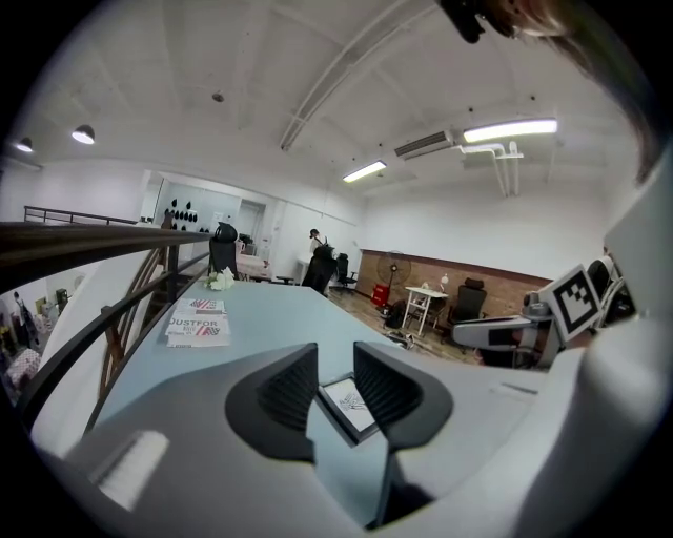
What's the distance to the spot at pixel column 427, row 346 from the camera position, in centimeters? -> It's roughly 204.8 cm from the lens.
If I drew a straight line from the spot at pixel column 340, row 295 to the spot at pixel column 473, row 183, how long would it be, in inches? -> I get 161.5 in.
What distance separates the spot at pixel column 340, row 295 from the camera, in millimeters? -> It's roughly 4300 mm from the lens.
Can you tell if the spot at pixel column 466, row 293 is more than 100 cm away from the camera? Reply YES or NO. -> YES
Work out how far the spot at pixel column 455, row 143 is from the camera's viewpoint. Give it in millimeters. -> Maybe 1564 mm.
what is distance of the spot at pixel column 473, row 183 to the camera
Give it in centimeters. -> I'd say 234.4 cm.
